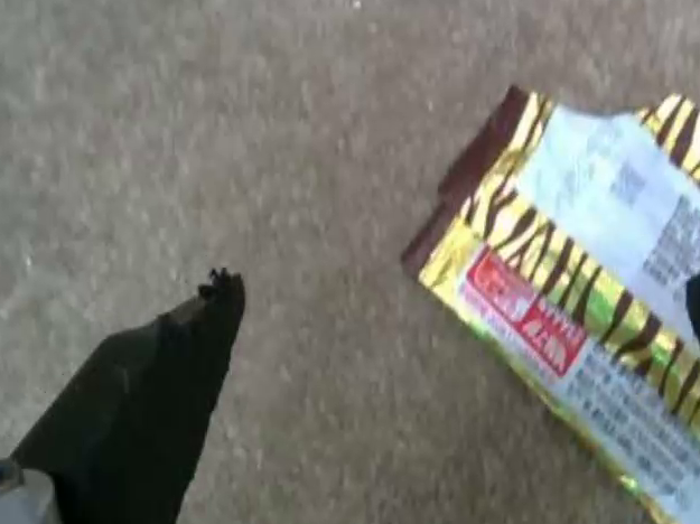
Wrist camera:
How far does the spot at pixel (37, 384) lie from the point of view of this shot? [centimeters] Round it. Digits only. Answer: 16
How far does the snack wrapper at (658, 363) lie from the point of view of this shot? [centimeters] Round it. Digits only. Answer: 12
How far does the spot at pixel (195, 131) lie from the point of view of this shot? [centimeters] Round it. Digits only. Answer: 17
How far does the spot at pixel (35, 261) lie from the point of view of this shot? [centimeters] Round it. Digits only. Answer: 17
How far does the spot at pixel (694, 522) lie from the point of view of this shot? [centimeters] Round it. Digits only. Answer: 12
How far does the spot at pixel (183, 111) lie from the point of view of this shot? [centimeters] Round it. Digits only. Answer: 17
